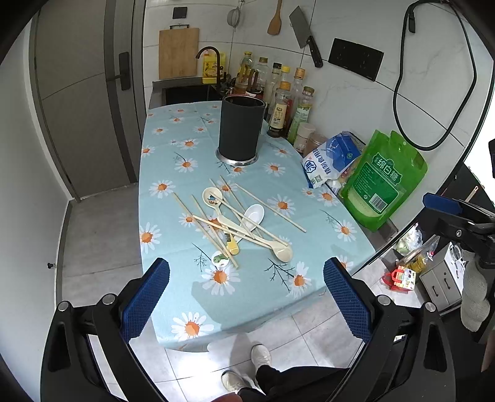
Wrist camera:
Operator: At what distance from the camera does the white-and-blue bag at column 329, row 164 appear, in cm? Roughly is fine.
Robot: 47 cm.
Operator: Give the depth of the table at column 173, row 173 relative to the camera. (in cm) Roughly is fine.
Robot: 44 cm.
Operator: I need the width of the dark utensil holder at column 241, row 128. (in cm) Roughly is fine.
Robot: 10 cm.
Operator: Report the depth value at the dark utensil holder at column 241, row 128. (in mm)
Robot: 422 mm.
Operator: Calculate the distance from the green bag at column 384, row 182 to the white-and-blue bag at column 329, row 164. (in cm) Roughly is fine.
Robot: 16 cm.
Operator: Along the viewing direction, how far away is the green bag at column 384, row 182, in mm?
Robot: 351 mm.
